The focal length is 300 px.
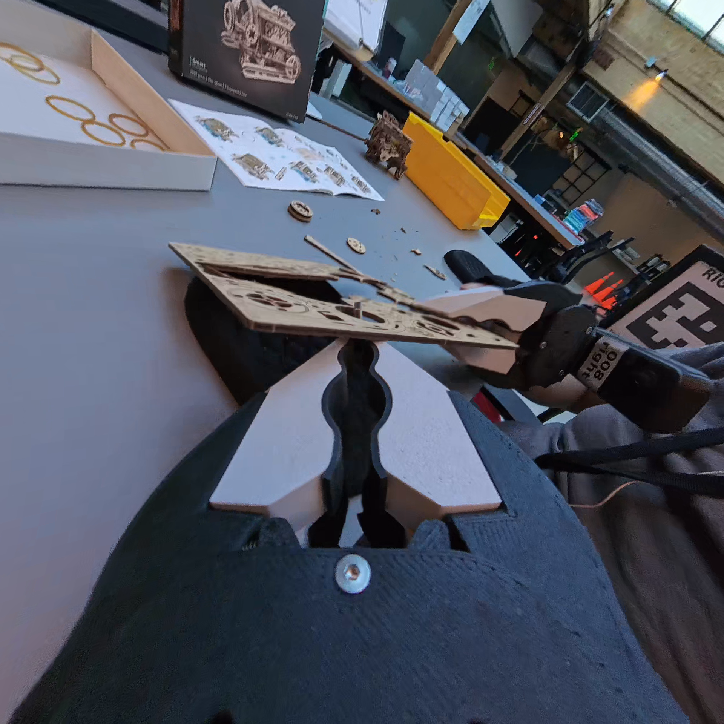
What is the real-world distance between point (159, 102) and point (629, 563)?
51.7 cm

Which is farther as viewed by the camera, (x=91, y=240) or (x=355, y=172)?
(x=355, y=172)

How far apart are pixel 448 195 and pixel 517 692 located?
2.733 ft

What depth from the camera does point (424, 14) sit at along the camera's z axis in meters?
4.709

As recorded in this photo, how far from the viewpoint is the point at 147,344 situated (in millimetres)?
166

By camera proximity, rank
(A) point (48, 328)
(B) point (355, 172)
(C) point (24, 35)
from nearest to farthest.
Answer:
(A) point (48, 328)
(C) point (24, 35)
(B) point (355, 172)

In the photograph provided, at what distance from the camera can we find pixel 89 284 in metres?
0.168

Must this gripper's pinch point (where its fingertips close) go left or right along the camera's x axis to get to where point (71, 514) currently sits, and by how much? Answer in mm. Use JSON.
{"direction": "left", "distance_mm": 108}

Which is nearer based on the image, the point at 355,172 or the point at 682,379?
the point at 682,379

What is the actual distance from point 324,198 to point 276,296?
1.109 ft

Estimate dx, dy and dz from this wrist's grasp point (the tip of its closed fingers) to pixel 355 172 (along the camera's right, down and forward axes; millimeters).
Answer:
(-12, -329, 399)

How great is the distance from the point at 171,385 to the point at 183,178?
190 mm

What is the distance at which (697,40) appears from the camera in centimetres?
465.1

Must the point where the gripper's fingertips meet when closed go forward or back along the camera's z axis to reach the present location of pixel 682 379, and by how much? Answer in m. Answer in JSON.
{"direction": "forward", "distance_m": 0.023}

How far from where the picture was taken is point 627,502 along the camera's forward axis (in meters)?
0.243

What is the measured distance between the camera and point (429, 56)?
12.733 ft

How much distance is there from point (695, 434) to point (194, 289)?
38.5 centimetres

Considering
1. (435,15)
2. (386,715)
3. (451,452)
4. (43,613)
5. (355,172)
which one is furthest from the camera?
(435,15)

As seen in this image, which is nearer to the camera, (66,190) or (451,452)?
(451,452)

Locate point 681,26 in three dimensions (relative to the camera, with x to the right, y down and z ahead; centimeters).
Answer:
(494.3, -518.2, 469.3)

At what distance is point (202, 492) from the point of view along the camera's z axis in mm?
67

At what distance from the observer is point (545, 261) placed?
6.924 ft

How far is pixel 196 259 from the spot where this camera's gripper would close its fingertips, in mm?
107

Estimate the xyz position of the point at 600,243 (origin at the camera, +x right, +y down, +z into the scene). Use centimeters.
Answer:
(235.4, -117.0, 299.8)

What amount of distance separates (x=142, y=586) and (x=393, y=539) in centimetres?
14.8

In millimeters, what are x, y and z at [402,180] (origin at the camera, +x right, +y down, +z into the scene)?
(96, -433, 722)

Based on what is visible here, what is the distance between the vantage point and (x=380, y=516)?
0.583ft
